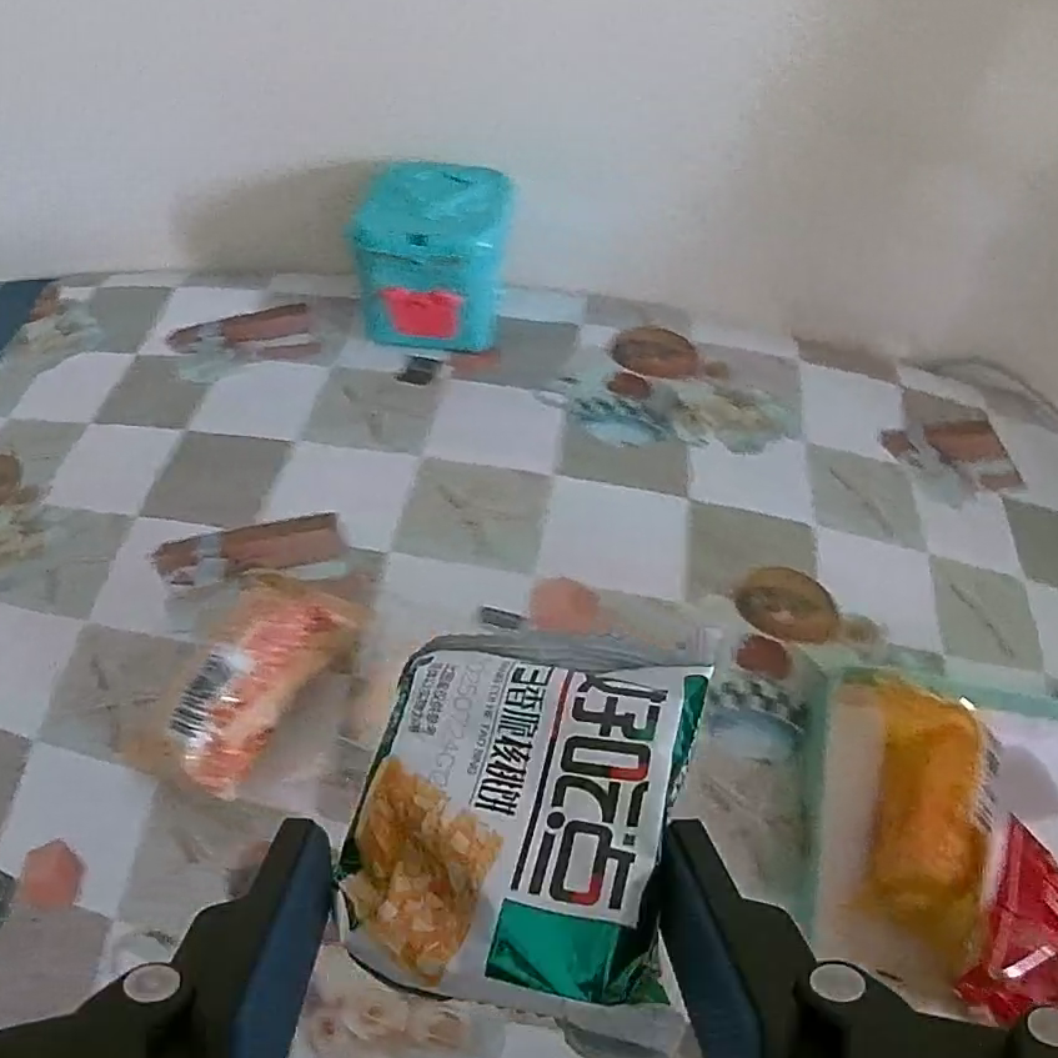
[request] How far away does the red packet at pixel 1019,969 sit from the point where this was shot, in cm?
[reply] 20.3
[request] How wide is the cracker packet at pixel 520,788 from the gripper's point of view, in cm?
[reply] 4.4
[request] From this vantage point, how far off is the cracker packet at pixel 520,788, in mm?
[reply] 108
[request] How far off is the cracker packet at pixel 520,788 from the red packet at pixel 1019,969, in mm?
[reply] 226
